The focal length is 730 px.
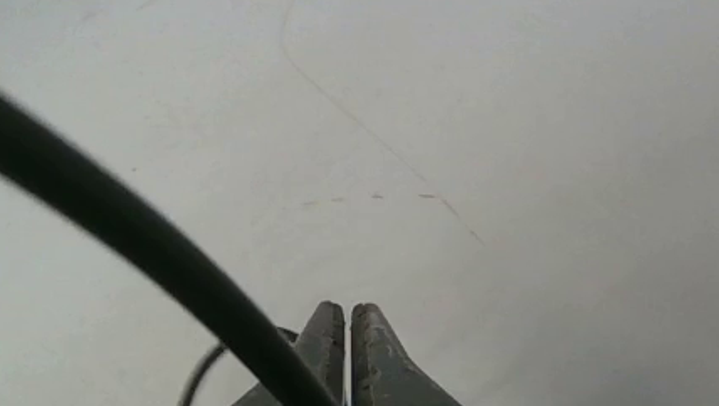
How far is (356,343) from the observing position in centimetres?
12.0

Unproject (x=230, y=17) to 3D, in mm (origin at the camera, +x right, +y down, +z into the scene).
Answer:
(-63, -90, 356)

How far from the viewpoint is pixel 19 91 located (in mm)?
342

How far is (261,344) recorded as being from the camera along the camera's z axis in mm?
71

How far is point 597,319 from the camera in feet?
0.806

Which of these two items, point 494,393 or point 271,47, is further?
point 271,47

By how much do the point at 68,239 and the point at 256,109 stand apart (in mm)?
96

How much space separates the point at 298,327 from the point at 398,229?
5.4 cm

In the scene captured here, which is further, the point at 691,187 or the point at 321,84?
the point at 321,84

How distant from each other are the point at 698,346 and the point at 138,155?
0.754 ft

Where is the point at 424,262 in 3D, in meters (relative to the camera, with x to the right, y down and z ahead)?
(0.024, 0.022, 0.266)

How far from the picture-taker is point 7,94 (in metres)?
0.339

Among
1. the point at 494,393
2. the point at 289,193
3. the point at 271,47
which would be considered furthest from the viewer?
the point at 271,47

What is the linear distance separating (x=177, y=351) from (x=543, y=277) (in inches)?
5.25

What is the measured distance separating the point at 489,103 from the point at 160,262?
259mm

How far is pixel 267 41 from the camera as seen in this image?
1.126ft

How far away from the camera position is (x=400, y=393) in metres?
0.095

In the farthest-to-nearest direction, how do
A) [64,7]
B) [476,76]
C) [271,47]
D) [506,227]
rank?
[64,7] → [271,47] → [476,76] → [506,227]

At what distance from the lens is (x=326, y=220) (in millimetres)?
282

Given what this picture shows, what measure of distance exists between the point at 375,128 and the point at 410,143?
17 millimetres

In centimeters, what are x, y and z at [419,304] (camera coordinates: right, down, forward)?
(2.1, 3.6, 25.6)

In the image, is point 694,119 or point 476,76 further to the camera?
point 476,76

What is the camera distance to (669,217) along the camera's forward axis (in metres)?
0.266
